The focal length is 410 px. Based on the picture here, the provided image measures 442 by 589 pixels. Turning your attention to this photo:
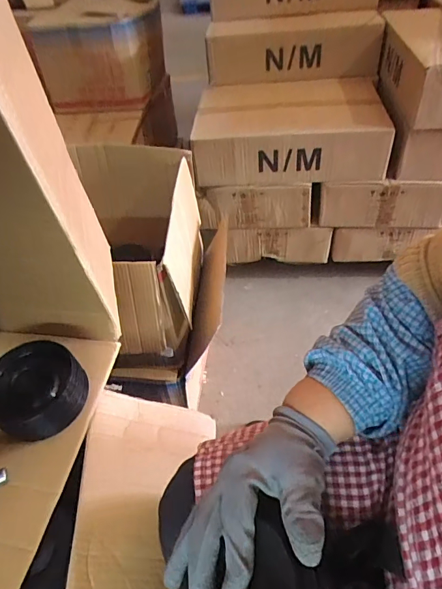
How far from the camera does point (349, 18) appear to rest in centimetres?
173.2

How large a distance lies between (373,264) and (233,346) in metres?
0.713

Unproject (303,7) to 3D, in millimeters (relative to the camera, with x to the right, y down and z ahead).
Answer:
(364, -1268, 1823)

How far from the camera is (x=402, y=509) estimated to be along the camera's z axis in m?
0.285

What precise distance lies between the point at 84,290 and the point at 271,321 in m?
1.150

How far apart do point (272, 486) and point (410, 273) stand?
219mm

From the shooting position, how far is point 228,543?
0.940ft

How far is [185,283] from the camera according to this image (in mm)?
1335

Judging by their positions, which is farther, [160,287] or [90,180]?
[90,180]

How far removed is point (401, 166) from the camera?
55.91 inches

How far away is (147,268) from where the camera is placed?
0.819 metres

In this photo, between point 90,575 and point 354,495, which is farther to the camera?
point 90,575

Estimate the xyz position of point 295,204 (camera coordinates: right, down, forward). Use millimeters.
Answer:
(273, -331, 1513)

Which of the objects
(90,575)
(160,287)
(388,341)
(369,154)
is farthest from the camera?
(369,154)

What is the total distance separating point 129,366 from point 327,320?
90.2 cm

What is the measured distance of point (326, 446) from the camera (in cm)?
35.4

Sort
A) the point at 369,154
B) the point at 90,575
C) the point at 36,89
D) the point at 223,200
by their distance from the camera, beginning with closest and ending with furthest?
the point at 90,575 → the point at 36,89 → the point at 369,154 → the point at 223,200

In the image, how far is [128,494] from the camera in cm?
54.0

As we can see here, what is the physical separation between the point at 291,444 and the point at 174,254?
98.8 cm

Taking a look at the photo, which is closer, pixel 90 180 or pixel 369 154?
pixel 90 180

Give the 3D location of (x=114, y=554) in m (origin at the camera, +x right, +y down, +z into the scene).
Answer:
(-0.126, 0.307, 0.487)

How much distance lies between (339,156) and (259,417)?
3.006ft

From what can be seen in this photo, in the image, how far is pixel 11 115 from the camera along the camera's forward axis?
387mm
